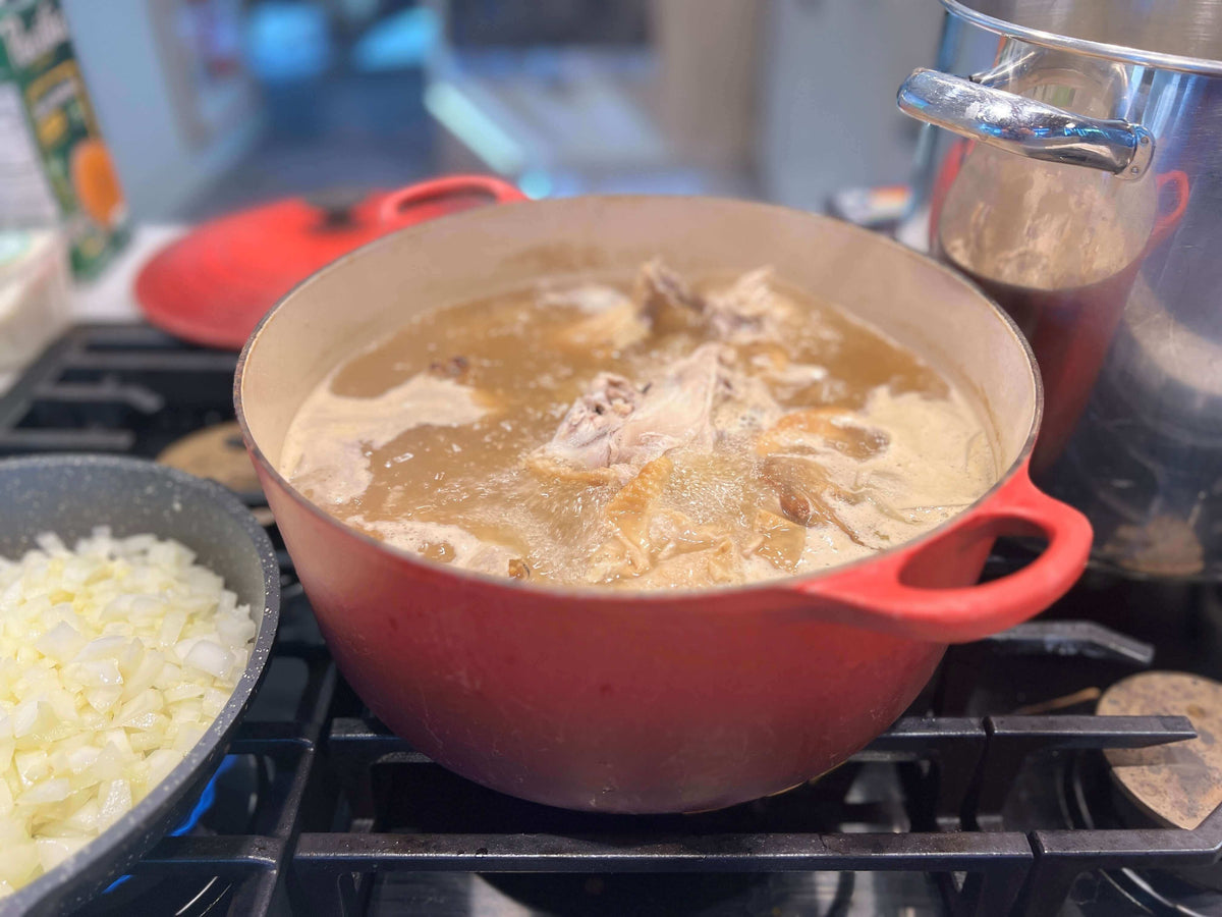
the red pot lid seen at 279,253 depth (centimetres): 76.9
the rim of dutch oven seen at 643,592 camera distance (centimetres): 38.5
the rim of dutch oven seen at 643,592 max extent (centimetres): 26.0
